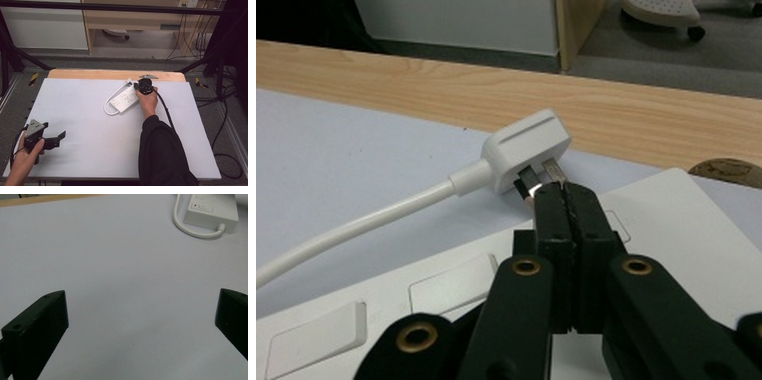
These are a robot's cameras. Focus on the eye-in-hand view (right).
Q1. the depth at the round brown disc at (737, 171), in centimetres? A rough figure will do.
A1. 18 cm.

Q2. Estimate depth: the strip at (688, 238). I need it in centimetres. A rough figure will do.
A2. 11 cm.

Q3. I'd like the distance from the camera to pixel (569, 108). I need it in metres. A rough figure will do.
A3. 0.24 m.

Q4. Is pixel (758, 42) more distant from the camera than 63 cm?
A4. Yes.

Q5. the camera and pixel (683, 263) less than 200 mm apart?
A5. Yes.

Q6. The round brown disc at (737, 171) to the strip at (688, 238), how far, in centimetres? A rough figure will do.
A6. 10 cm.

